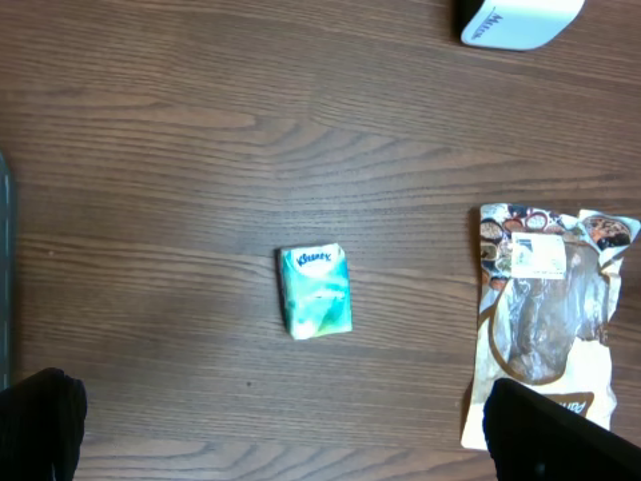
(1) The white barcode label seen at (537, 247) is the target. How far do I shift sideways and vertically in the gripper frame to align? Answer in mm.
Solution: The in-plane displacement from the gripper axis to the white barcode label seen at (537, 247) amounts to 245 mm to the right and 114 mm down.
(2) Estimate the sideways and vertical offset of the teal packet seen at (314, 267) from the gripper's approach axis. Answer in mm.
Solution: In the tool frame, pointing the fingers straight at the teal packet seen at (314, 267) calls for a shift of 28 mm to the right and 105 mm down.
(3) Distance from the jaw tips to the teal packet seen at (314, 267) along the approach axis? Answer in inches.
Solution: The teal packet seen at (314, 267) is 9.5 in ahead.
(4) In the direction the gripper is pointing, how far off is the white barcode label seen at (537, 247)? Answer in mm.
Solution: Approximately 297 mm.
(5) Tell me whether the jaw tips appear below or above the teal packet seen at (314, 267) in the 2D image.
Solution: The jaw tips appear below the teal packet seen at (314, 267) in the 2D image.
